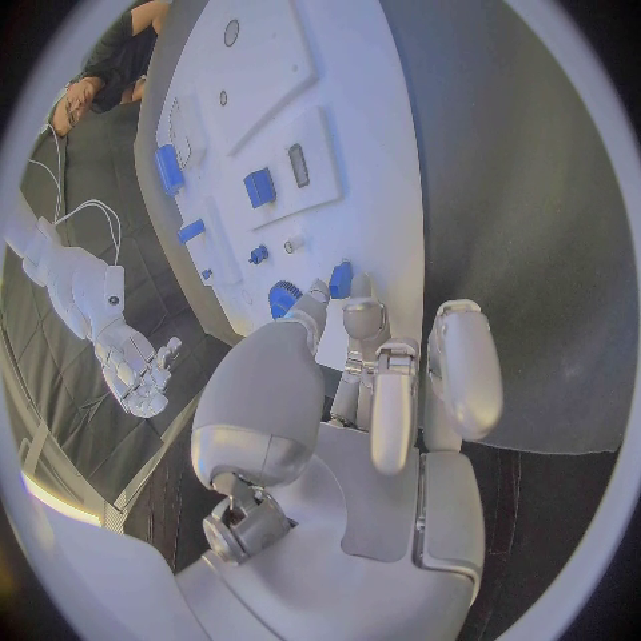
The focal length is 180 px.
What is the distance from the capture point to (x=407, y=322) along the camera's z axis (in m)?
0.14

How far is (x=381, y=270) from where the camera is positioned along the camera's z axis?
0.13 m

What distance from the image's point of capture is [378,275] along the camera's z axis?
13.1cm

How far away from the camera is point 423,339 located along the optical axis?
0.14m

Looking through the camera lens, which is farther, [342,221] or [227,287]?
[227,287]

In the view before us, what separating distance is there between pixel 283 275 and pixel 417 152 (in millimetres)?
153

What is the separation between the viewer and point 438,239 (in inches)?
3.89

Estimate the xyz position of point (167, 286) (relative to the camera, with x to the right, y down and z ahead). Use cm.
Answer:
(-88.3, -16.2, 80.4)

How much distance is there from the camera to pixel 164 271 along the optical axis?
77.6 centimetres

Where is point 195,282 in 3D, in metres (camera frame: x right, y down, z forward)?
(-0.334, -0.083, 0.404)

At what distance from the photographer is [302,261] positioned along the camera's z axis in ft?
0.54

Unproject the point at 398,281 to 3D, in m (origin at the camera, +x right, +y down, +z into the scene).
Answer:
(0.055, -0.024, 0.124)

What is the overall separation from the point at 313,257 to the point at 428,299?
0.324 feet

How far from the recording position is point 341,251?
0.14 meters

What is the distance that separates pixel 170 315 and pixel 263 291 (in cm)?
101.3

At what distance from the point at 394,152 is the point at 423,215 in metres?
0.04

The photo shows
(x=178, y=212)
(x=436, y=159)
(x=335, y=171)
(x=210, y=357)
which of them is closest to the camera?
(x=436, y=159)

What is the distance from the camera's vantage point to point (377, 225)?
0.11 metres

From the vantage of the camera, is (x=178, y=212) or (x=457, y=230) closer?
(x=457, y=230)

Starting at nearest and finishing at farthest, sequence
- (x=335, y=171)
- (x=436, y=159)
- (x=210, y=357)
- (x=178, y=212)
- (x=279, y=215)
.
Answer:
(x=436, y=159) < (x=335, y=171) < (x=279, y=215) < (x=178, y=212) < (x=210, y=357)

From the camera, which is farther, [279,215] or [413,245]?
[279,215]

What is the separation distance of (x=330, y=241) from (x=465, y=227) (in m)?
0.10

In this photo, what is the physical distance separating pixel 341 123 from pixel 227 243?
18.7cm
